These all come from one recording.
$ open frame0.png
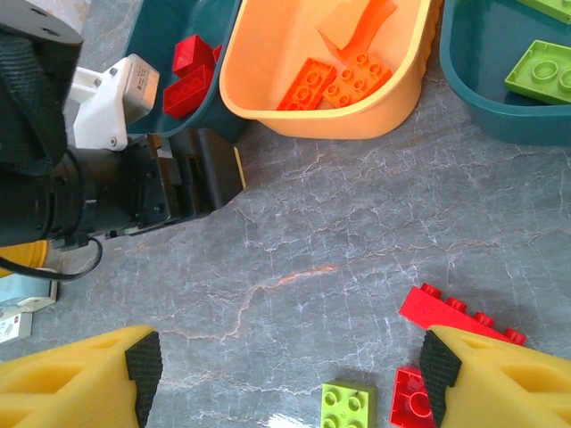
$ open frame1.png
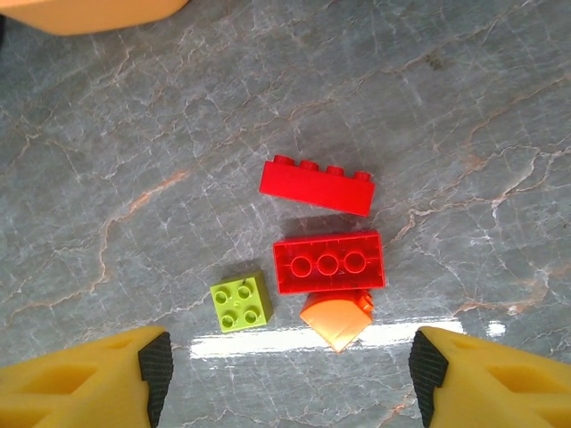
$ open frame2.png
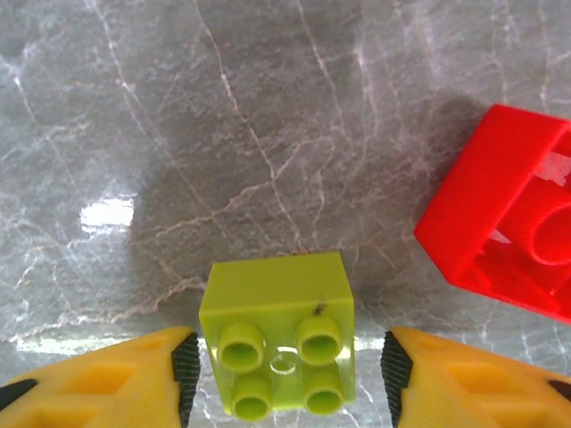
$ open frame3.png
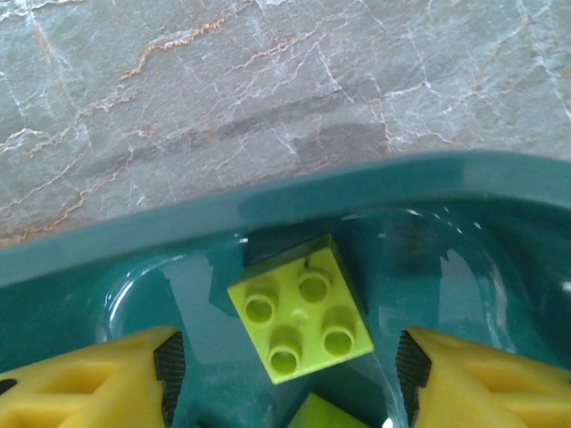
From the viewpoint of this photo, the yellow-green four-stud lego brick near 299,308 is 0.097m away.
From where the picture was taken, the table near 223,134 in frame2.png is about 0.073m away.
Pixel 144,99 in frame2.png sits 0.070m from the camera.
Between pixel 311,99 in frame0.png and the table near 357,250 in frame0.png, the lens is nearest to the table near 357,250 in frame0.png.
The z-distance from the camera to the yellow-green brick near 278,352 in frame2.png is 0.074m.
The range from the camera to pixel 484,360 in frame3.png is 0.070m.
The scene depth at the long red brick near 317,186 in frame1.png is 0.196m.
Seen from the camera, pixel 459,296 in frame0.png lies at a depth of 0.220m.
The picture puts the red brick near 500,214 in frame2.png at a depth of 0.058m.
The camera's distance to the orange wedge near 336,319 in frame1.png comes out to 0.199m.
